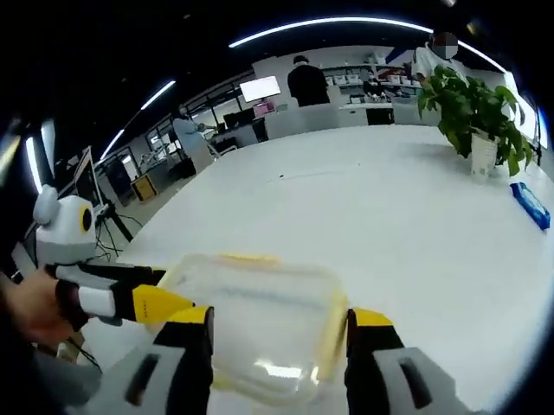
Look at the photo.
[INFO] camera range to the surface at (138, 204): 4021 mm
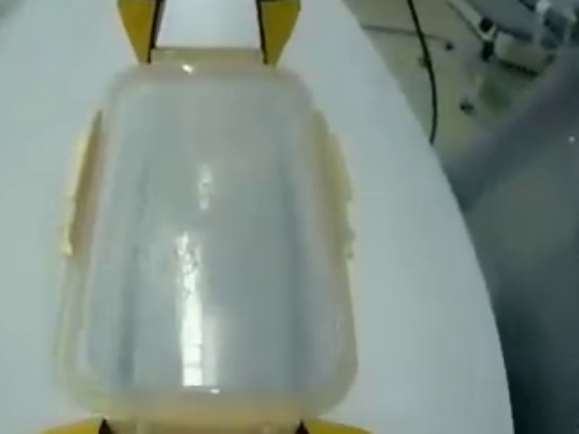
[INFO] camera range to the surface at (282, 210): 216 mm
